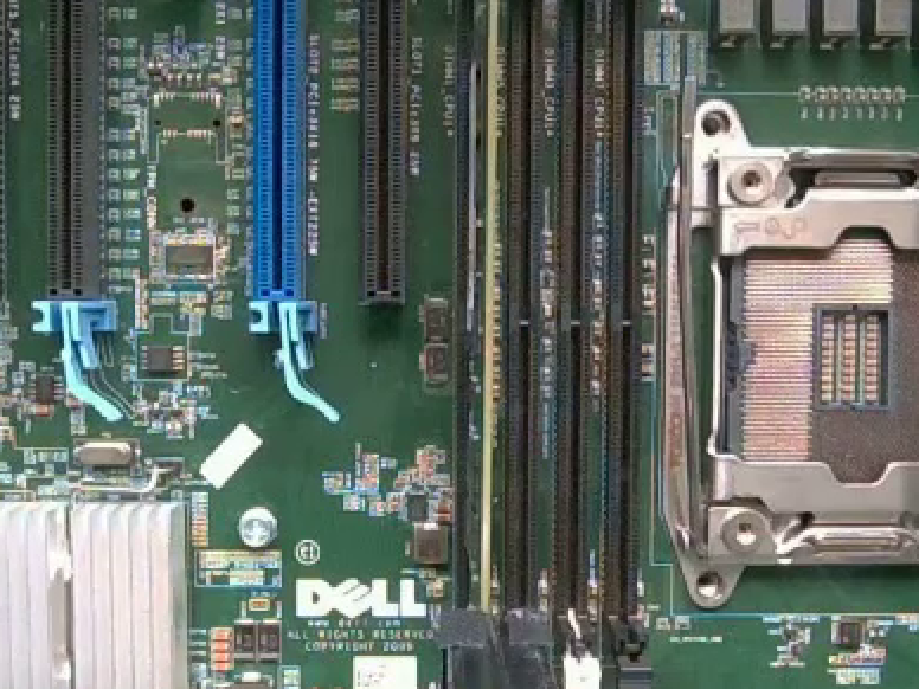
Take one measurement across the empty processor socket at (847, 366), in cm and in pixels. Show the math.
Real span ≈ 8.4 cm
Edge pixels: (845, 149), (849, 565)
Apparent span = √((849 − 845)² + (565 − 149)²) = 416 px
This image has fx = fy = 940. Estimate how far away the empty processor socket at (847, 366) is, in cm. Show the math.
Distance = focal length × real span / apparent span = 940 × 8.4 / 416 = 19.0 cm
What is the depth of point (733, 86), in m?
0.189
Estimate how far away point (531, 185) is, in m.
0.188
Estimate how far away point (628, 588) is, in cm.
18.9
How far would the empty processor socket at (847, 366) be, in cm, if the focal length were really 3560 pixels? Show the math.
Distance = focal length × real span / apparent span = 3560 × 8.4 / 416 = 71.9 cm
